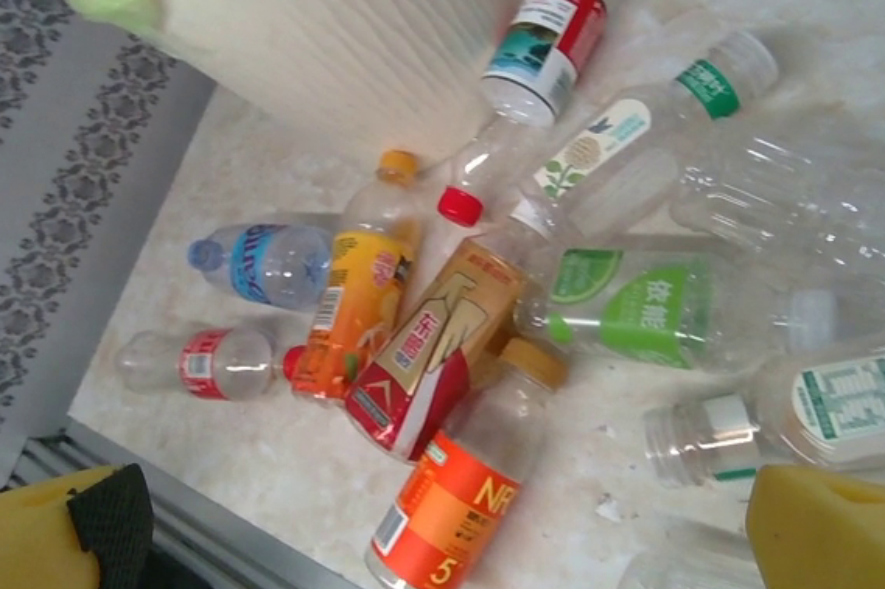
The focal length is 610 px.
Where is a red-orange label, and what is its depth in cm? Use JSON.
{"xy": [433, 536], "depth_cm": 33.1}
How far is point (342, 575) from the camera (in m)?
0.421
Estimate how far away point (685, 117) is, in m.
0.356
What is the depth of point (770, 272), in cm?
29.8
